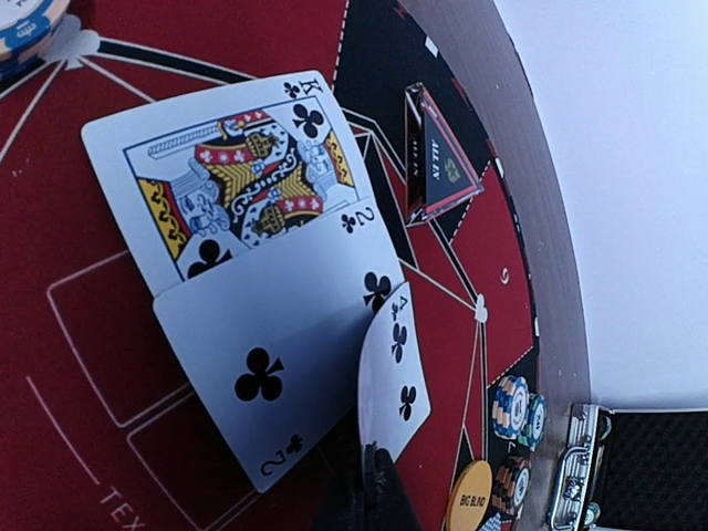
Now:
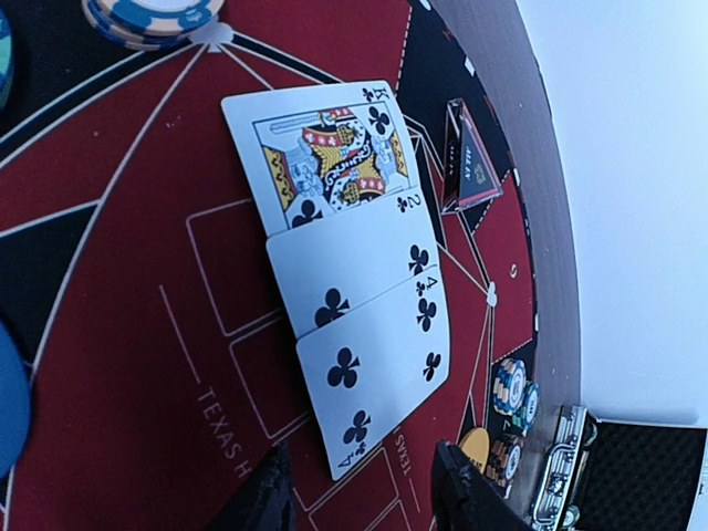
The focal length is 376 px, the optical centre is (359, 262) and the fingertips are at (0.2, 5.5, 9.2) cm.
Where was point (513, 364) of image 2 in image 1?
[513, 383]
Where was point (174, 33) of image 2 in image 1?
[9, 56]
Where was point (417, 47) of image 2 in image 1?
[361, 27]
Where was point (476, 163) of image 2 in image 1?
[446, 158]
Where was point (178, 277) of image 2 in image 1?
[47, 363]
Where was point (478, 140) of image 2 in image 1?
[446, 131]
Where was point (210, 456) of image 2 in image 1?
out of view
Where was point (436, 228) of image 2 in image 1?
[398, 245]
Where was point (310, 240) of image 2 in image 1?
[216, 291]
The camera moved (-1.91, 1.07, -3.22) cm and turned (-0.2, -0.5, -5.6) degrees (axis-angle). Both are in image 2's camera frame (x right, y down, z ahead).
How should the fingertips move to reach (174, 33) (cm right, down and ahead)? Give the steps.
Match in image 1: (9, 56)
Lens distortion: too large to triangulate
Estimated depth ≈ 7.5 cm
Right of the camera ≈ -4.7 cm
Down from the camera ≈ -5.8 cm
Offset = (right, down, depth) − fingertips = (-4.7, -5.8, 7.5) − (0.2, 5.5, 9.2) = (-4.9, -11.3, -1.7) cm
Is that point where the fingertips would close? no
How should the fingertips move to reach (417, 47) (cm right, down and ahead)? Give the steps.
Match in image 1: (361, 27)
Lens distortion: too large to triangulate
Estimated depth ≈ 17.8 cm
Right of the camera ≈ 3.1 cm
Down from the camera ≈ -11.6 cm
Offset = (right, down, depth) − fingertips = (3.1, -11.6, 17.8) − (0.2, 5.5, 9.2) = (2.9, -17.1, 8.6) cm
Is that point where the fingertips would close? no
